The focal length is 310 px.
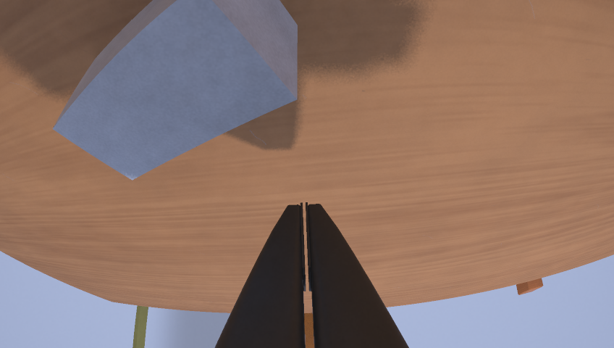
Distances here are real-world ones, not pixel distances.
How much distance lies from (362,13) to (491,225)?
204mm

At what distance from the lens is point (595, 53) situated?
0.08 metres

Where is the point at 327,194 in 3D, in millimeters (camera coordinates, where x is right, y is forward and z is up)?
(11, 162, -11)

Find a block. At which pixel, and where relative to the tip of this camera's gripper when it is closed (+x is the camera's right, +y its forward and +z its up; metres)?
(182,80), offset (-0.024, -0.057, 0.035)

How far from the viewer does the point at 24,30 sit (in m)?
0.07

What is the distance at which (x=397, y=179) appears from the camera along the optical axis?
5.93 inches

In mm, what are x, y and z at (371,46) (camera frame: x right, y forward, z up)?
(19, 87, 39)

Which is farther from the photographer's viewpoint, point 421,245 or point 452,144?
point 421,245

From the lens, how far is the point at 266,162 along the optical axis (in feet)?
0.45

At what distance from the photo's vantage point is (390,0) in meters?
0.07

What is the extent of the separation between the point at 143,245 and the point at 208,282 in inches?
4.83

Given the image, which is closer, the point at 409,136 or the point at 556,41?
the point at 556,41

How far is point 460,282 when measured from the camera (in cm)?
39.0

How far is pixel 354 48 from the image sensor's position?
0.09 meters

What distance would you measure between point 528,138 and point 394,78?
0.272 ft

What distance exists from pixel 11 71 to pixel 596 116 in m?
0.27

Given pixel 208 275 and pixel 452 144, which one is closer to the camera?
pixel 452 144

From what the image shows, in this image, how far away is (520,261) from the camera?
0.33 m
